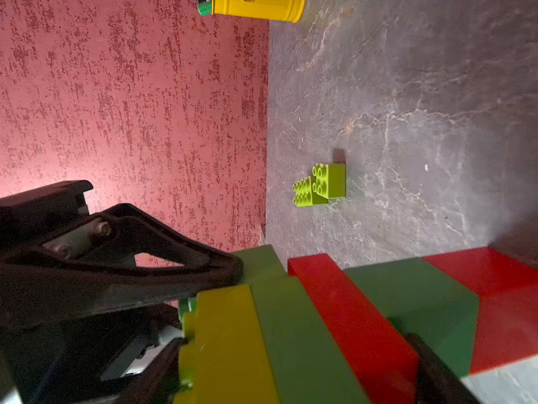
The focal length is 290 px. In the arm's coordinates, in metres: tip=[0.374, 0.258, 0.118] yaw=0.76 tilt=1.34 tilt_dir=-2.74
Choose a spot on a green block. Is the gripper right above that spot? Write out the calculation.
Green block: at (329, 340)
Spot straight below the gripper: (528, 316)
Gap right in the picture ~ 0.016 m (measured in the arm's xy plane; from this camera angle, the point appears left of the landing spot)
Gap up in the picture ~ 0.014 m (measured in the arm's xy plane; from this camera angle, the point appears below the landing spot)
Picture right, in the arm's axes = (cos(yaw), sin(yaw)) = (cos(0.76), sin(0.76)) = (0.725, 0.689)
Picture up, in the arm's axes = (-sin(yaw), cos(yaw)) = (-0.689, 0.725)
Move = gap right * picture right + gap up * picture up = 0.016 * (0.725, 0.689) + 0.014 * (-0.689, 0.725) = (0.002, 0.021) m
New position = tip + move = (0.374, 0.258) + (0.002, 0.021) = (0.376, 0.279) m
Length of the move = sqrt(0.002**2 + 0.021**2) = 0.021 m
Lined up (within 0.02 m)? 0.021 >= 0.02, so no
